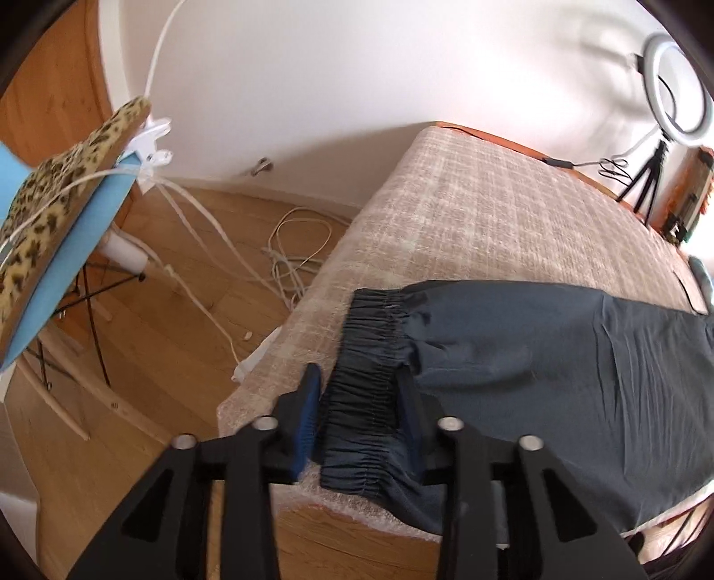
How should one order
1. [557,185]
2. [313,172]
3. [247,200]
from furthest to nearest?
1. [247,200]
2. [313,172]
3. [557,185]

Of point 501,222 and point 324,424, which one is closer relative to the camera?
point 324,424

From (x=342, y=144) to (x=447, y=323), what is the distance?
25.08 inches

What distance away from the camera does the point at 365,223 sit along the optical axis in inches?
9.37

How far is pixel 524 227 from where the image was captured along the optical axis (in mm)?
241

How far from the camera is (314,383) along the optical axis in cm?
10.4

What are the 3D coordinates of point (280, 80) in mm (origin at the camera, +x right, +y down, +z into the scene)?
(-192, -561, 510)

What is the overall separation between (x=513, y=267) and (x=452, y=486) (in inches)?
8.03

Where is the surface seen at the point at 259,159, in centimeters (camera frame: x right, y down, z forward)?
(-30.4, -44.7, 73.9)

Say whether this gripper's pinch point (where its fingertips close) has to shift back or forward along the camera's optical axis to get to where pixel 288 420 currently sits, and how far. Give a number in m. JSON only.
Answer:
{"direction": "back", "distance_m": 0.052}

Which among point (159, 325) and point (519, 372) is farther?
point (159, 325)

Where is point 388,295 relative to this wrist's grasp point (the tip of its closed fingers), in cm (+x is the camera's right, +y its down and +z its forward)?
(1.9, -3.8, 2.9)

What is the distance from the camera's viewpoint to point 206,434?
43.5 centimetres

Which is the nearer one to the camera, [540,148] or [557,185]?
[557,185]

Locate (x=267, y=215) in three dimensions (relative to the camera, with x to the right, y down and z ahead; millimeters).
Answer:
(-276, -269, 803)

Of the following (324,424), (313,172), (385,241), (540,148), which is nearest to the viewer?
(324,424)

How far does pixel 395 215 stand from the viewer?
0.797 ft

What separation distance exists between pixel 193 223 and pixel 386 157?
66.0 centimetres

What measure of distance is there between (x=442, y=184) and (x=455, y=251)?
0.112 metres

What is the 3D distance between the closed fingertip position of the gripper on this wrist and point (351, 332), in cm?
2.1

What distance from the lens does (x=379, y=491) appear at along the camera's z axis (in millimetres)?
97

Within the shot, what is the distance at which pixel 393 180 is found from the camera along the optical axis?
0.290 m

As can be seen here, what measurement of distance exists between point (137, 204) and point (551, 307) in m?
1.424

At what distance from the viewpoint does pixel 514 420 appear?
11.9cm

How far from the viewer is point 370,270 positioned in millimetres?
202

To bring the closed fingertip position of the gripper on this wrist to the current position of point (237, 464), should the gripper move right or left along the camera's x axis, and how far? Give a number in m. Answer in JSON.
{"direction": "left", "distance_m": 0.030}

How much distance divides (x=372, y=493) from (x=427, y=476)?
0.053 m
